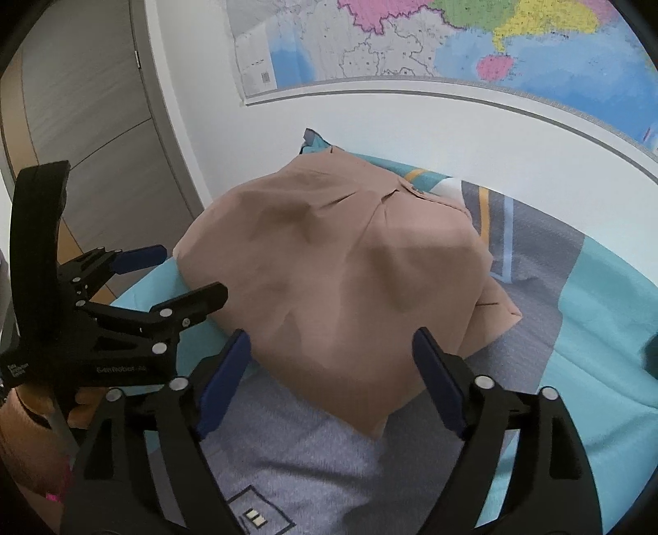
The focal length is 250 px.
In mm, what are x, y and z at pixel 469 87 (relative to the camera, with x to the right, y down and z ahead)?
(129, -169, 162)

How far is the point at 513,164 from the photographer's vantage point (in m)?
0.180

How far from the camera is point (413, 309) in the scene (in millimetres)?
137

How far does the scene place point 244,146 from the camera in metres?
0.567

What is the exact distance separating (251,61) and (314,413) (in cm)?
54.6

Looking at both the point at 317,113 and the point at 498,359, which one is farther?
the point at 317,113

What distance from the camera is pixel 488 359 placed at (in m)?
0.137

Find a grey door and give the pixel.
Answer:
[82, 124]

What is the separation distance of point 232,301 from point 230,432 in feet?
0.309

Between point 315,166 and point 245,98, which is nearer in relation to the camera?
point 315,166

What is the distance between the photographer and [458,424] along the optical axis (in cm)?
6.0

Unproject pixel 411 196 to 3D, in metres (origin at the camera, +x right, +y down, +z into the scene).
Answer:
(0.073, -0.066, 0.211)

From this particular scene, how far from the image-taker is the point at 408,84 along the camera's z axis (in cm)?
20.6

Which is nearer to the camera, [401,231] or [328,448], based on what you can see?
[328,448]

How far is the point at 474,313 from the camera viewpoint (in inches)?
5.16

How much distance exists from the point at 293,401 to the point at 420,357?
0.090 meters

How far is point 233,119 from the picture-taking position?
0.533m

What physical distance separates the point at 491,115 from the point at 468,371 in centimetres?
22.3
